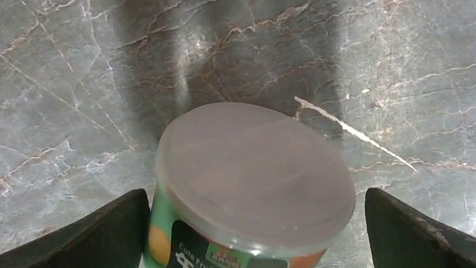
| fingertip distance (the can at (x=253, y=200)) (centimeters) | 4.0 |
